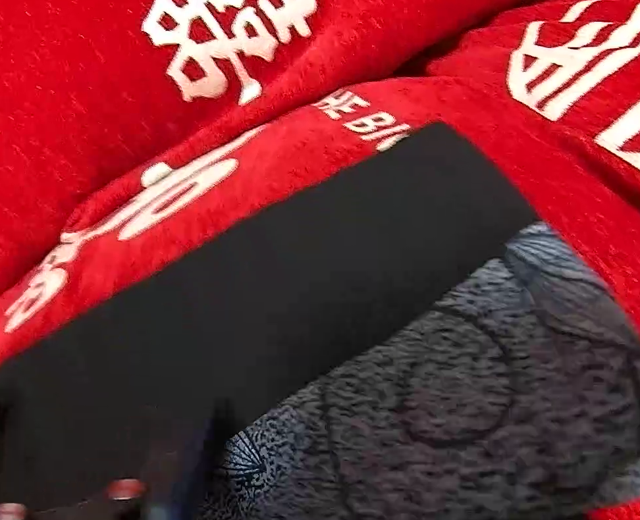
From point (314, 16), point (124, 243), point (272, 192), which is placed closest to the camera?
point (272, 192)

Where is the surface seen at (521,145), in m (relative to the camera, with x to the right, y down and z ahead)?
(0.109, -0.065, 0.196)

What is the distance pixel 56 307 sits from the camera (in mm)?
282

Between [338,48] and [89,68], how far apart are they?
0.872ft

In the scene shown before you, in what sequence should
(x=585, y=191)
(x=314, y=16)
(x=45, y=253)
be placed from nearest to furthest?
(x=585, y=191) < (x=314, y=16) < (x=45, y=253)

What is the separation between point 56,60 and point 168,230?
29.2cm

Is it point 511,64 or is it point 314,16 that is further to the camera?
point 314,16

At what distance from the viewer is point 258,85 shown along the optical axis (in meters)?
0.406

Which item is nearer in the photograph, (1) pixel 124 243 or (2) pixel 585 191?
(2) pixel 585 191

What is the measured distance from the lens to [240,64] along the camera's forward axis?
389mm

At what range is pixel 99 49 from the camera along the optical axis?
1.156ft

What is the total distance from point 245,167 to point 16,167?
12.83 inches

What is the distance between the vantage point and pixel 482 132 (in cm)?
21.0

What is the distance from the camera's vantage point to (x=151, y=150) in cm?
41.7

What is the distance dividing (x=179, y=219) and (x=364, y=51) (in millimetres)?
224

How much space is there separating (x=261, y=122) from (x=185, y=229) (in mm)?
155

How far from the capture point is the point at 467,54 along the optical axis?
327 millimetres

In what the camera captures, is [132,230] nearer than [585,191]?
No

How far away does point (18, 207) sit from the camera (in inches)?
15.98

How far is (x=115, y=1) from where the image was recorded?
0.336m

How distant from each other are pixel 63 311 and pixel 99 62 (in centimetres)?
27.5

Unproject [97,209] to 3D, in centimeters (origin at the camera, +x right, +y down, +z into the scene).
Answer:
(-24.8, -6.3, 40.9)

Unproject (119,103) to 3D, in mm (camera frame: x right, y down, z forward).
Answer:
(-211, -177, 380)
